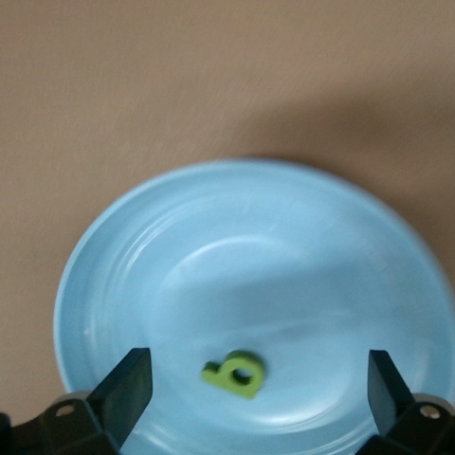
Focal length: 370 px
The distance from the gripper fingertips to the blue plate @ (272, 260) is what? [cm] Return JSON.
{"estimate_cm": 5.3}
